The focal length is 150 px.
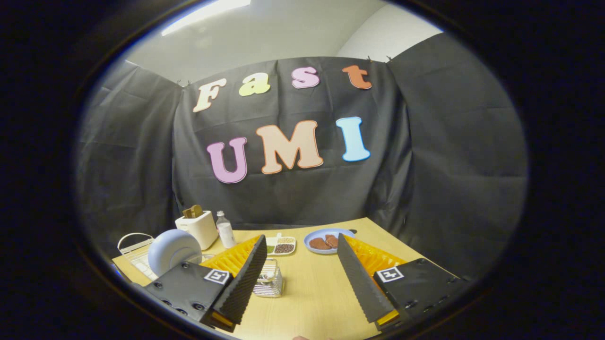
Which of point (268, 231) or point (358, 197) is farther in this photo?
point (358, 197)

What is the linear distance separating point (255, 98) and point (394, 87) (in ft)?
3.213

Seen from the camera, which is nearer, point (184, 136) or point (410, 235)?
point (410, 235)

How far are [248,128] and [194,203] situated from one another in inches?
28.27

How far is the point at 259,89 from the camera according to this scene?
3.002 feet

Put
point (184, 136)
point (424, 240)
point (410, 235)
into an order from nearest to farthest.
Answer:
point (424, 240)
point (410, 235)
point (184, 136)

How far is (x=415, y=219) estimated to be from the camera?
733 millimetres

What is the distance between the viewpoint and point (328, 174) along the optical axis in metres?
0.890

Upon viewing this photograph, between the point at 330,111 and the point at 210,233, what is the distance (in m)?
1.043

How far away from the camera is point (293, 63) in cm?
91.6

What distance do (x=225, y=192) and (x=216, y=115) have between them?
0.640m

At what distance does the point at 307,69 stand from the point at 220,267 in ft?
4.292

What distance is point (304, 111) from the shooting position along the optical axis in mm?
906

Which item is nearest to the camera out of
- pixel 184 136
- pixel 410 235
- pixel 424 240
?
pixel 424 240

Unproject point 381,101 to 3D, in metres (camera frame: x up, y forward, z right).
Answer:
(0.567, 0.831, 0.499)

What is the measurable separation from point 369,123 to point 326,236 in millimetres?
771

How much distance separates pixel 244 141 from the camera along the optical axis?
3.002 ft

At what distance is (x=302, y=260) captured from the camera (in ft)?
1.472

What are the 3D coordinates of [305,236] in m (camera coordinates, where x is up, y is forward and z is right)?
(-0.312, 0.648, -0.005)

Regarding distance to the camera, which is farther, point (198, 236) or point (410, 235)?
point (410, 235)

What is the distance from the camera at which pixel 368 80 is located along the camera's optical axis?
0.880m

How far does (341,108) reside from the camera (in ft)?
2.932

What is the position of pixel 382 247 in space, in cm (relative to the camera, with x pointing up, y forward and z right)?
(-30.0, 46.2, 27.6)
